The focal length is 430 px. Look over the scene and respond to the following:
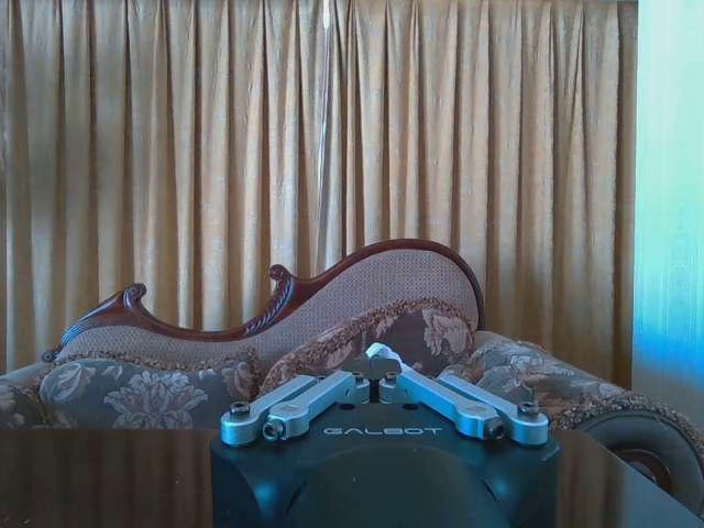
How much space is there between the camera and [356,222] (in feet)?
7.38

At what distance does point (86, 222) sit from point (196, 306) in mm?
706

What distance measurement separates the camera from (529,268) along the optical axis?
2291mm

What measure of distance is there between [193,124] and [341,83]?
0.79 metres

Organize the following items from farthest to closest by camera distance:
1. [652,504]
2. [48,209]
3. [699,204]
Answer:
[48,209]
[699,204]
[652,504]

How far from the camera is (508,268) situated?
2.28 m

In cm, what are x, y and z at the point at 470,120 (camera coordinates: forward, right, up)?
(226.4, 65.1, 77.3)

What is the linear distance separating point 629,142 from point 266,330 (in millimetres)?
2098

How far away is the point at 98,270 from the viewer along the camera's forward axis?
220.8cm

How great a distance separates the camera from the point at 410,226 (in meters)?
2.27

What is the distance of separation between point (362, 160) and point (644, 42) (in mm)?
1327

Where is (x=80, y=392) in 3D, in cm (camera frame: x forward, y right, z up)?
(135.4, -84.4, -39.9)

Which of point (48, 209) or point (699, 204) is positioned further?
point (48, 209)

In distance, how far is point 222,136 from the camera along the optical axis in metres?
2.18

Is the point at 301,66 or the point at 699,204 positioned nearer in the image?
the point at 699,204

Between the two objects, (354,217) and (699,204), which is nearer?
(699,204)

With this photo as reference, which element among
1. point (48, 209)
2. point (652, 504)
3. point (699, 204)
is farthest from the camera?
point (48, 209)

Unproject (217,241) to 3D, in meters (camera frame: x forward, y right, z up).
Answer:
(2.185, -0.658, 0.129)

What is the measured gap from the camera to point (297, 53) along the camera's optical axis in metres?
2.18

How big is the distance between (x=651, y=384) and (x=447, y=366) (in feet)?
3.36

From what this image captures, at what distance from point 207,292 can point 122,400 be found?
0.89 meters

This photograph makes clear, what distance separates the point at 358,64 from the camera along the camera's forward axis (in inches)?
87.74

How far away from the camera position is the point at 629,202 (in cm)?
224.9
